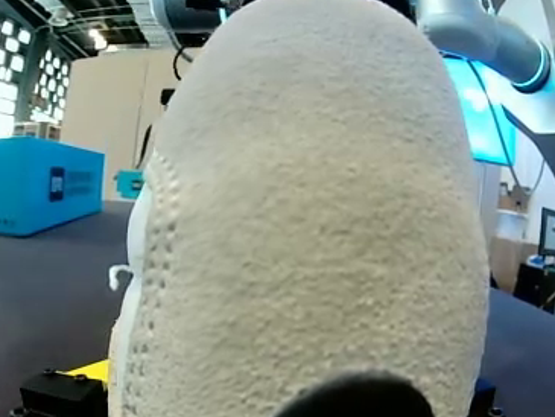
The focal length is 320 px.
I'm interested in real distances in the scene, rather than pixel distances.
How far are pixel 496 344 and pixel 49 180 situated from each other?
23.23 inches

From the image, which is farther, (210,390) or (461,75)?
(461,75)

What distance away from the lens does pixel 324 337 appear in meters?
0.043

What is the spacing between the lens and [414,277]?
47 mm

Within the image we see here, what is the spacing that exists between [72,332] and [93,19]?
642.7 centimetres

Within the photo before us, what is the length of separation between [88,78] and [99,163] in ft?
7.329

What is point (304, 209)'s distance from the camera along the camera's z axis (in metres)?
0.047

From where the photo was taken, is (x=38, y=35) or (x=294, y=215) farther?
(x=38, y=35)

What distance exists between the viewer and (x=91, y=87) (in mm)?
2242

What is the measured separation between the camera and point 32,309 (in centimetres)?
16.6

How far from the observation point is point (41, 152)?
37.4cm

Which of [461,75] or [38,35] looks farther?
[38,35]

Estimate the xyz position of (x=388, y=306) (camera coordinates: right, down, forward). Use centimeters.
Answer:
(1.7, 1.5, 4.5)

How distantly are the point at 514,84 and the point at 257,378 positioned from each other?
0.735m

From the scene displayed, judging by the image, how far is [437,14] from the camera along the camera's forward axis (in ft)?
1.294

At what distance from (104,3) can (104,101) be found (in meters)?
3.685

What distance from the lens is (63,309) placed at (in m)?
0.178

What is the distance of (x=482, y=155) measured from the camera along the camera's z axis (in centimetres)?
160.8

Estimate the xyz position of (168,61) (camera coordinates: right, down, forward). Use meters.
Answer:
(-0.838, -1.169, 2.241)

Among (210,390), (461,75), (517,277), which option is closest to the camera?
(210,390)

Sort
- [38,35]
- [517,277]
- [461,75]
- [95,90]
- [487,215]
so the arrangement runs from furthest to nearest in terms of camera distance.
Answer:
[38,35] > [487,215] > [95,90] > [517,277] > [461,75]

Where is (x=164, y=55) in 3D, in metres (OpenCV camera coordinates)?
(-0.868, -1.229, 2.238)

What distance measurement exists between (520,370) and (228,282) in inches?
8.75
